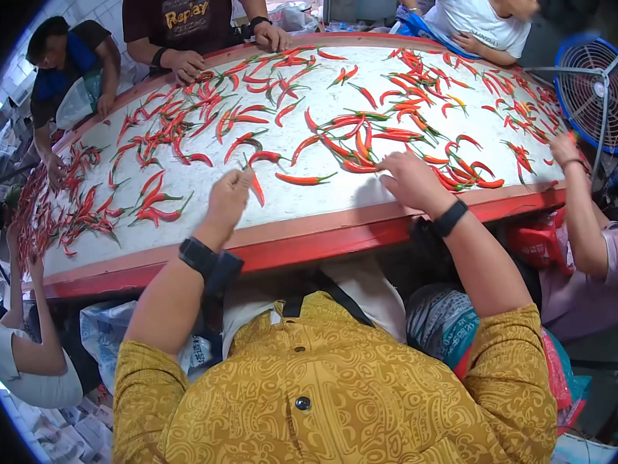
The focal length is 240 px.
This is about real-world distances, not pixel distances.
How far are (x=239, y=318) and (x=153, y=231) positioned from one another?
10.09 inches

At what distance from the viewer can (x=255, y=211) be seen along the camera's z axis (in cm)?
41.6

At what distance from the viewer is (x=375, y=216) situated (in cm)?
40.4

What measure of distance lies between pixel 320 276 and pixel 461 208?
0.993 feet

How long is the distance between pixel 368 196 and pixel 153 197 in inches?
17.56

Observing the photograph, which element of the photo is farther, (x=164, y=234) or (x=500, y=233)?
(x=500, y=233)

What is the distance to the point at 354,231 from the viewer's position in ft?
1.29

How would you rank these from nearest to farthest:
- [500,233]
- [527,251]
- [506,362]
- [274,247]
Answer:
[506,362]
[274,247]
[527,251]
[500,233]

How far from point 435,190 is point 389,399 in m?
0.28

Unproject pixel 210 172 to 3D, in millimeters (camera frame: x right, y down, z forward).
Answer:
(-203, -120, 446)

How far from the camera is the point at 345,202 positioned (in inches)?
16.44

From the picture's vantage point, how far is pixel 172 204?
432 mm

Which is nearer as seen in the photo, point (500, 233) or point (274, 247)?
point (274, 247)

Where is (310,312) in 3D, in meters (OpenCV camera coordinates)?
(0.002, 0.132, 0.377)

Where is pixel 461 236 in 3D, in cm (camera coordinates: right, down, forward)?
(19.9, 0.5, 26.7)

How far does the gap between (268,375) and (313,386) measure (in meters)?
0.04

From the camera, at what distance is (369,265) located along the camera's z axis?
0.49 metres

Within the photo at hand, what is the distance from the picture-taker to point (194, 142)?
0.47 meters

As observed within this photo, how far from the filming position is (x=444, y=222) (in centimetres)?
28.6

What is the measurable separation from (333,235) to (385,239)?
8.7 cm

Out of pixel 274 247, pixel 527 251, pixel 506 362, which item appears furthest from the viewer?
pixel 527 251

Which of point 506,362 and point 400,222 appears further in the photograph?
point 400,222

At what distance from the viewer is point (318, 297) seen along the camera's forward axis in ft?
1.36
